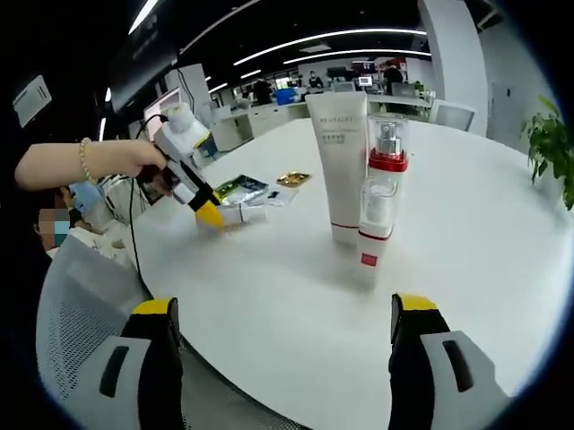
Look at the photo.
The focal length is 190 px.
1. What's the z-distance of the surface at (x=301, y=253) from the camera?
About 25.5 centimetres.
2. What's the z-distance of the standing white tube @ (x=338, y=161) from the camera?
About 18.3 centimetres.
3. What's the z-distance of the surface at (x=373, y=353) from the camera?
About 12.9 centimetres.
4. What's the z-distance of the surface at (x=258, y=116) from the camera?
About 268.7 centimetres.
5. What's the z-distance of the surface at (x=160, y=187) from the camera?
About 26.8 centimetres.
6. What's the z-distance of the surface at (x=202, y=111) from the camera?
About 337.2 centimetres.
